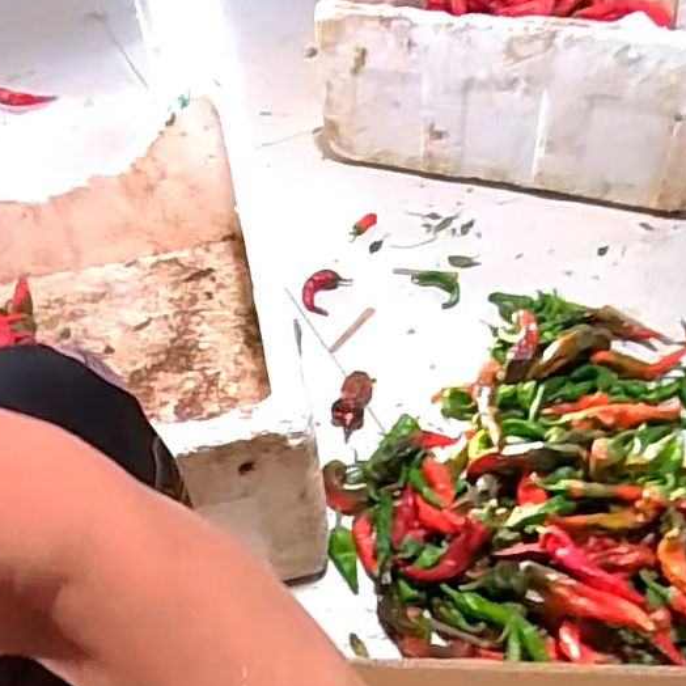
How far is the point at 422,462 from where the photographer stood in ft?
2.62

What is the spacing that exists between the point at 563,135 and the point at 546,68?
97mm

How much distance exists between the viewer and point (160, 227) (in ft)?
3.54

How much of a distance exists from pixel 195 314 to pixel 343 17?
499 mm

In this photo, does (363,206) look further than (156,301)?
Yes

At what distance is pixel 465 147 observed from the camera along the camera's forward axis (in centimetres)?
119.8

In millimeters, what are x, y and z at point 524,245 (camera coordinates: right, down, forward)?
(262, -140, 1113)

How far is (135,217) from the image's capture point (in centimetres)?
105.7

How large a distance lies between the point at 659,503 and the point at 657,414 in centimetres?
19.1

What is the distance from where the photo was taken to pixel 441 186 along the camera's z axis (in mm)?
1235

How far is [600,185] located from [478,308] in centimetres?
30.5

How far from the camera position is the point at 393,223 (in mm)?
1164

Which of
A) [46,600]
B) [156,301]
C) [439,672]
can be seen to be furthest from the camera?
[156,301]

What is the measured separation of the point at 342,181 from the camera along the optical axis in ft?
4.12

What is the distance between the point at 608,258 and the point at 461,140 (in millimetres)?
293

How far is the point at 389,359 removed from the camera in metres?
0.97

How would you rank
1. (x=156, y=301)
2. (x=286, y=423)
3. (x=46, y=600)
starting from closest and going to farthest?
1. (x=46, y=600)
2. (x=286, y=423)
3. (x=156, y=301)

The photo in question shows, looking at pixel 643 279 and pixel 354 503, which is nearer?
pixel 354 503

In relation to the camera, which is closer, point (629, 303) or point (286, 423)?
point (286, 423)

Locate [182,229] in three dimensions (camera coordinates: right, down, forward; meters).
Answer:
(-0.235, -0.164, 1.090)

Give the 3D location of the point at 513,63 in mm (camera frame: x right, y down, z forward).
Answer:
(244, -401, 1123)

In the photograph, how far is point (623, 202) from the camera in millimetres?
1166

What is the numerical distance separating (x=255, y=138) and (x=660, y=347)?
2.696 feet
